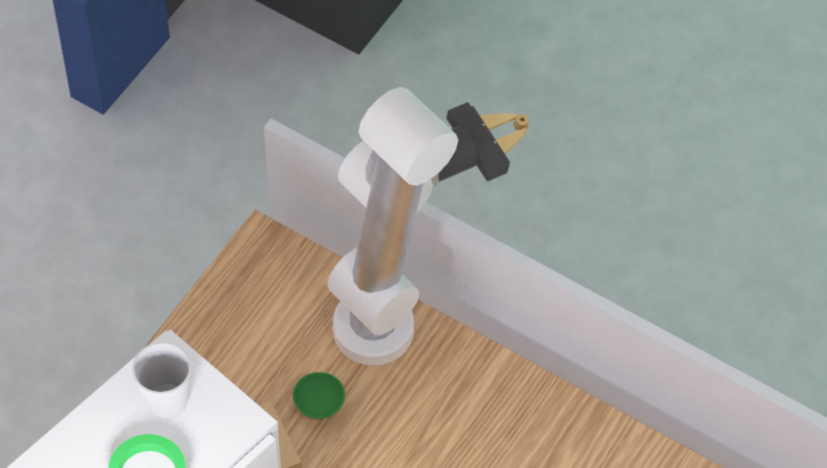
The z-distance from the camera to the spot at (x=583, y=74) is 528 centimeters.
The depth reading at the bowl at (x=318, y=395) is 384 centimeters.
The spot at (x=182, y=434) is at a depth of 341 centimeters.
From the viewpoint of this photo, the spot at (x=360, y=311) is 376 centimeters away.
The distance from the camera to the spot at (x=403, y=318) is 381 centimeters.
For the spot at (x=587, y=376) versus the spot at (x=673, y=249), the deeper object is the spot at (x=673, y=249).
